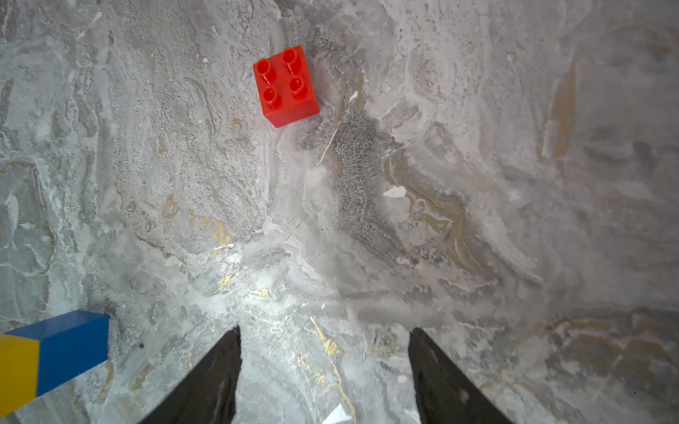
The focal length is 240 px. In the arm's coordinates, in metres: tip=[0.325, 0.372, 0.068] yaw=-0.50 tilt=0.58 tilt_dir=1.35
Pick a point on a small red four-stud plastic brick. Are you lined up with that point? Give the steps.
Small red four-stud plastic brick: at (285, 86)
Spot straight below the gripper: (343, 304)
Offset right in the picture ≈ -0.031 m
Offset up in the picture ≈ 0.121 m
Picture right, in the arm's axes = (cos(yaw), sin(yaw)) = (cos(-0.50), sin(-0.50)) = (0.878, -0.479)
Picture up, in the arm's axes = (-sin(yaw), cos(yaw)) = (0.479, 0.878)
Move = offset right * picture right + offset up * picture up = -0.031 * (0.878, -0.479) + 0.121 * (0.479, 0.878) = (0.031, 0.121) m
Goal = tip + move = (0.325, 0.372) + (0.031, 0.121) = (0.356, 0.493) m
Distance to move = sqrt(0.031^2 + 0.121^2) = 0.125 m
Lined up (within 0.02 m)? 0.125 >= 0.02, so no
